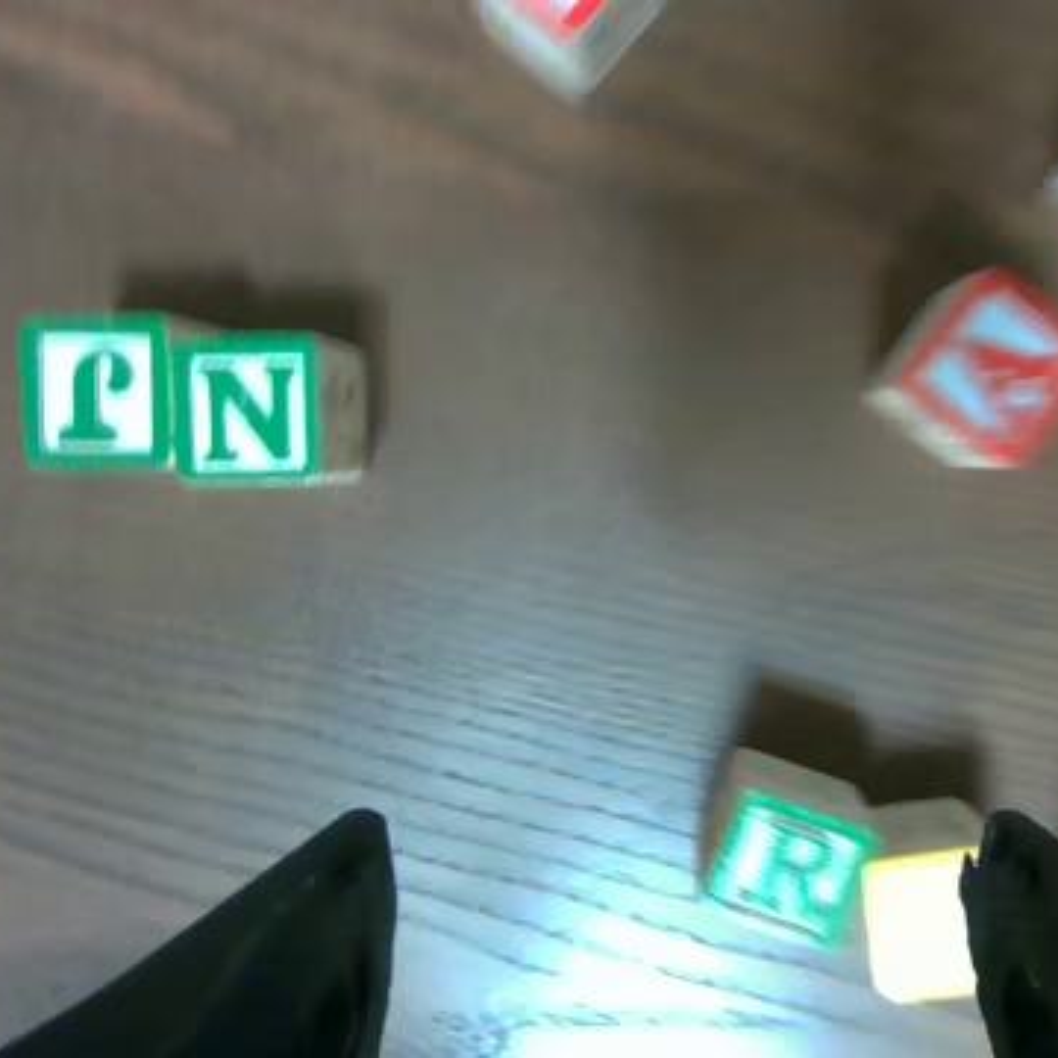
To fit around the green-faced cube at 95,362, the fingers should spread 2.9 centimetres.
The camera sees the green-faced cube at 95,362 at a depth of 19.0 centimetres.
